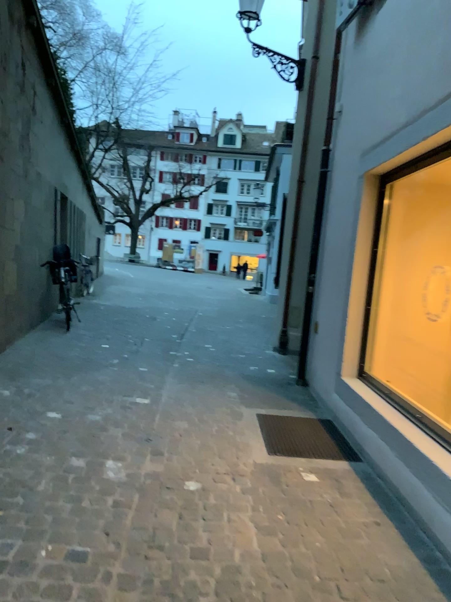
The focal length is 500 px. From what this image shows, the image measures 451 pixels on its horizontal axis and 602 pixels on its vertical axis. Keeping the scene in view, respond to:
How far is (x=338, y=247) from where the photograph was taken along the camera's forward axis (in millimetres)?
4488

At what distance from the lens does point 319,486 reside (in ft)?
9.42

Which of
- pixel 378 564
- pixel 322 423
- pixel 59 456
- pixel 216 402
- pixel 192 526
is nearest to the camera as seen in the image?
pixel 378 564

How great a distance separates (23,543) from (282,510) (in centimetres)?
123

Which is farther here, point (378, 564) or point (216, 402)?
point (216, 402)

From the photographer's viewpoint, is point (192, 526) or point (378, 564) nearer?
point (378, 564)

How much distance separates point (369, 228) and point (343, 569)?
2.70 metres

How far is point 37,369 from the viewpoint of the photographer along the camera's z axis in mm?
4645

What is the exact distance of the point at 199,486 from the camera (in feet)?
8.97

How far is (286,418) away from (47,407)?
6.16ft

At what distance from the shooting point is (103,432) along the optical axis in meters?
3.36

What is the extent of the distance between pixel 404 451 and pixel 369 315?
1.56 metres

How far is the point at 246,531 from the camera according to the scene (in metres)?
2.33

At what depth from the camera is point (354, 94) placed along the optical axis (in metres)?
4.34

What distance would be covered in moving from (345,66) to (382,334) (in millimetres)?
2507

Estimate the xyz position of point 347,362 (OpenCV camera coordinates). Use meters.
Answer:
(1.03, 0.57, 4.21)

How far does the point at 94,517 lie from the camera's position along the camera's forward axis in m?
2.32

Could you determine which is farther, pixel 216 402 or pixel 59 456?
pixel 216 402

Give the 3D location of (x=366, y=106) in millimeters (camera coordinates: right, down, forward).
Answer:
(1126, -1495, 3975)

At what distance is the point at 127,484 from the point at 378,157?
272 cm

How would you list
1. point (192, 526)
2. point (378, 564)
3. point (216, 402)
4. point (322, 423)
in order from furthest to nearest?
point (216, 402), point (322, 423), point (192, 526), point (378, 564)

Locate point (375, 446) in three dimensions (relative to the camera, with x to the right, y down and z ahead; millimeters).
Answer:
(943, 949, 3123)

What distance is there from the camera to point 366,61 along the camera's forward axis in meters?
4.08
